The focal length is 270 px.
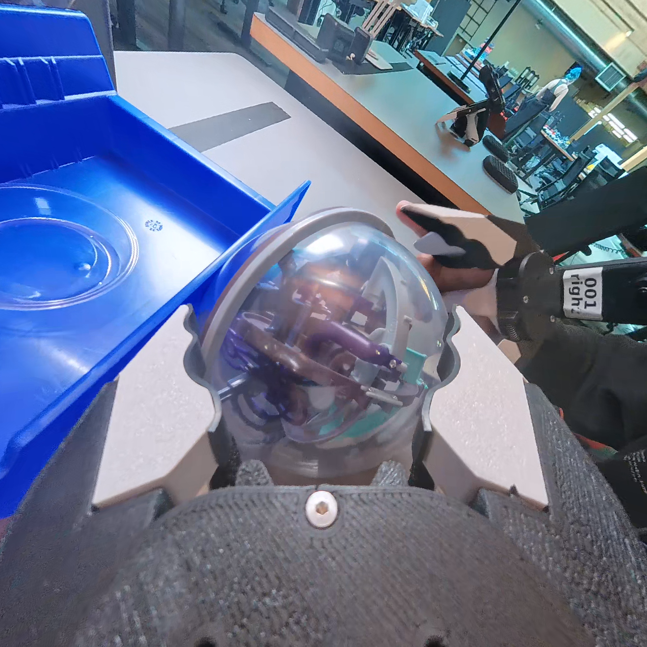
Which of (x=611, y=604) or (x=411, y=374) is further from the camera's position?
(x=411, y=374)

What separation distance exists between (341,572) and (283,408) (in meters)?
0.08

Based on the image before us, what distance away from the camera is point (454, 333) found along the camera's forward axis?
0.11 metres

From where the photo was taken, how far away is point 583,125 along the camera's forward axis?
4.75 meters

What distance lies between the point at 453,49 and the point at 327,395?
7023mm

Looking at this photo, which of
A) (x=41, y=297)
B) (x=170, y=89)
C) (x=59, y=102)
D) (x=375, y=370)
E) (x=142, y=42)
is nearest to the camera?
(x=375, y=370)

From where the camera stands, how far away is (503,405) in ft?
0.25

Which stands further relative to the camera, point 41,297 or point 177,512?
point 41,297

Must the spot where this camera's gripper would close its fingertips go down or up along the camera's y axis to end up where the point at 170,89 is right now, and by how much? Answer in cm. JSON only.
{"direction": "up", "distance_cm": 32.4}

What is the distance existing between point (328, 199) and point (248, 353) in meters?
0.39

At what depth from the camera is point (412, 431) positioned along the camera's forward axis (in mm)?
142

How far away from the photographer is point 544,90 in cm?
392.0

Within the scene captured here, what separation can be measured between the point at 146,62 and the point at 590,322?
321.2 centimetres

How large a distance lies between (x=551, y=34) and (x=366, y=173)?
6690 millimetres

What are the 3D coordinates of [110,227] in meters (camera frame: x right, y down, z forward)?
(-0.184, -0.083, 0.234)

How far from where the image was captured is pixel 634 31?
4.06 metres

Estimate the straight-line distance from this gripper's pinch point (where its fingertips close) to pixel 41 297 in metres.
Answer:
0.20

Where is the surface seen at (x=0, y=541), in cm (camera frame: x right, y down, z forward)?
(-15.6, 10.5, 13.1)

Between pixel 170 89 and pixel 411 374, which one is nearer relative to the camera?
pixel 411 374

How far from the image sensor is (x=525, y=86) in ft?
14.81

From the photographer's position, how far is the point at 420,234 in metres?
0.21

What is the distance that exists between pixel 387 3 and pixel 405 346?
115.8 cm

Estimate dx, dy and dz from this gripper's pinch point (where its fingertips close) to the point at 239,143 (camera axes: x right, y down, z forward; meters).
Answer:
(-0.125, -0.254, 0.250)

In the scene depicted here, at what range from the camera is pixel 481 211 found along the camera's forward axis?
60.4 centimetres

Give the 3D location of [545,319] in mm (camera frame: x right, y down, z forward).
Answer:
(184, -3, 226)

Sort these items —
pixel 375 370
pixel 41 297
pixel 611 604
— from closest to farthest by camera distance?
pixel 611 604
pixel 375 370
pixel 41 297

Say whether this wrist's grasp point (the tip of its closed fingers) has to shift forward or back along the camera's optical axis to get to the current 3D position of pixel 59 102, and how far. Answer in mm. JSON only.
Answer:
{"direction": "forward", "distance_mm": 68}
